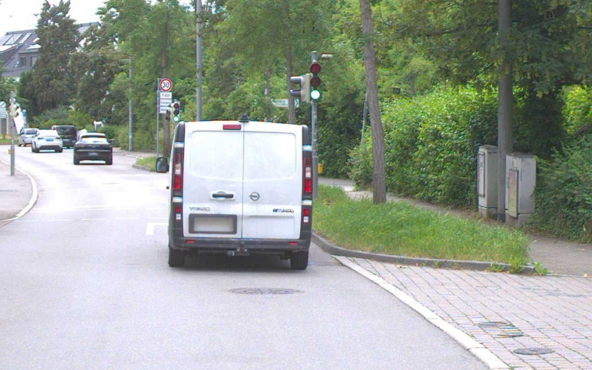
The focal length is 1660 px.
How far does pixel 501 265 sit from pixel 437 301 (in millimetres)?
4517

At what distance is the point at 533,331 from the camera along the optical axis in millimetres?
14604

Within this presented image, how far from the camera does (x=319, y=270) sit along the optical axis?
69.7 feet

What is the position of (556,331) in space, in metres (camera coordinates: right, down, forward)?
(2.29, 1.28, 14.57)

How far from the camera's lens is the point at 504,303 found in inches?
675

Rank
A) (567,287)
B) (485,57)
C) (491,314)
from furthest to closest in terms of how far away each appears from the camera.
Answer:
(485,57) → (567,287) → (491,314)

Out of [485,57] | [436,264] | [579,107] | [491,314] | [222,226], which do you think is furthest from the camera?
[579,107]

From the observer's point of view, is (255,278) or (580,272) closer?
(255,278)

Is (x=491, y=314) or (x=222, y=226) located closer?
(x=491, y=314)

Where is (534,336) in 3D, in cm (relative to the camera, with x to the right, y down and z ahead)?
(204, 129, 1415)

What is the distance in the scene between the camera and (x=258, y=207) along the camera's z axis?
2066cm

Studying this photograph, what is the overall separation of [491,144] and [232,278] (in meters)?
15.8

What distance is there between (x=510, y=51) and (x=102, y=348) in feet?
61.8

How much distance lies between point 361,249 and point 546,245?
10.1 feet

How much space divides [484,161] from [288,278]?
16.8 m

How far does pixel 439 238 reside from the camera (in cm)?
2285

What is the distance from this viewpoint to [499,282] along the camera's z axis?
19.8 meters

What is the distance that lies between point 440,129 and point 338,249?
13873mm

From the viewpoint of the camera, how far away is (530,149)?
103 ft

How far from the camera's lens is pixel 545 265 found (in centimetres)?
2148

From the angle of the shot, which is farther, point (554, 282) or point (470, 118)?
point (470, 118)

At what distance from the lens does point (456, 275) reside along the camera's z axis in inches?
811

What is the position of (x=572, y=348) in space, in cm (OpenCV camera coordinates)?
(222, 130, 1329)
